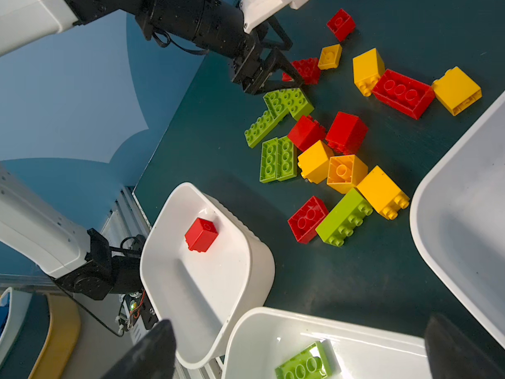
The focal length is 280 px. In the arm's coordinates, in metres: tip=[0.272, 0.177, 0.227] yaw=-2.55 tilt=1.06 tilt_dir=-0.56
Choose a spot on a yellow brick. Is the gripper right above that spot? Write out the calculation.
Yellow brick: pixel (456, 91)
Spot straight below the gripper: (428, 323)
Error right in the picture ≈ 0.072 m
Error up in the picture ≈ 0.202 m
Picture right, in the arm's axes = (cos(yaw), sin(yaw)) = (cos(-2.55), sin(-2.55)) = (-0.830, -0.558)
Picture up, in the arm's axes = (-sin(yaw), cos(yaw)) = (0.558, -0.830)
Move = error right × picture right + error up × picture up = 0.072 × (-0.830, -0.558) + 0.202 × (0.558, -0.830) = (0.053, -0.208) m
New position = tip + move = (0.272, 0.177) + (0.053, -0.208) = (0.325, -0.031) m
Distance to move = √(0.053² + (-0.208)²) = 0.215 m
Lined up (within 0.02 m)? 0.215 ≥ 0.02, so no
